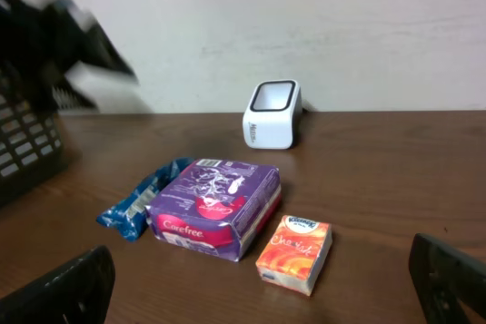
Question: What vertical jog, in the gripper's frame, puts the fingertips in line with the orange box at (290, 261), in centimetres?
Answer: down by 12.6 centimetres

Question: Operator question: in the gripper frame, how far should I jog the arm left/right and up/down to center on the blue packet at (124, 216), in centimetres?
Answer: left by 16.3 centimetres, down by 14.6 centimetres

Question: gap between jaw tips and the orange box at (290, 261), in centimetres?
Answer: roughly 18.8 centimetres

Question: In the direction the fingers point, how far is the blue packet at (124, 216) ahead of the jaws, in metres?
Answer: roughly 0.231 metres

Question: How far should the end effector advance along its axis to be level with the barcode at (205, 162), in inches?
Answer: roughly 11.3 inches

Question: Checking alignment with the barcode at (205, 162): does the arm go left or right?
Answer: left

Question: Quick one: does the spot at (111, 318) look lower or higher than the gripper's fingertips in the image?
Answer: lower

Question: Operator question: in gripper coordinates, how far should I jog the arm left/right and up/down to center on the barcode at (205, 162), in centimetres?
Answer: left by 6.8 centimetres, down by 9.7 centimetres

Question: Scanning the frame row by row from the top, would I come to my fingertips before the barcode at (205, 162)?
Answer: no

